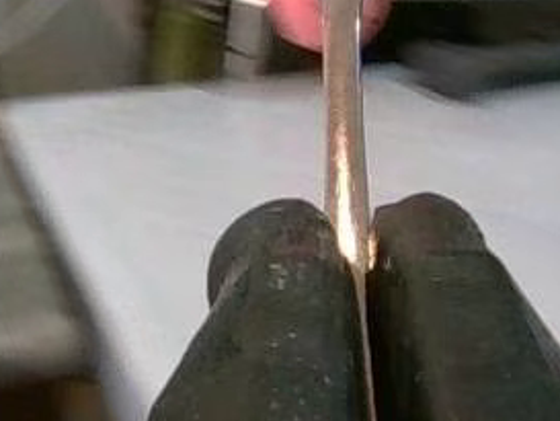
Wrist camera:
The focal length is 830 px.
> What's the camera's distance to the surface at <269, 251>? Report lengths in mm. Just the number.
82
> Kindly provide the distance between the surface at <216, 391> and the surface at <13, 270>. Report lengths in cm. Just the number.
38.0
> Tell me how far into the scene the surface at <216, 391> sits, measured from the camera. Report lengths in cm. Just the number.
6.4
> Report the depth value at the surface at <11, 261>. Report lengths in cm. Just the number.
42.8
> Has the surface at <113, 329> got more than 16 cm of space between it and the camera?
yes
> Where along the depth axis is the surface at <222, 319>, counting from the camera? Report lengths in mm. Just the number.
73
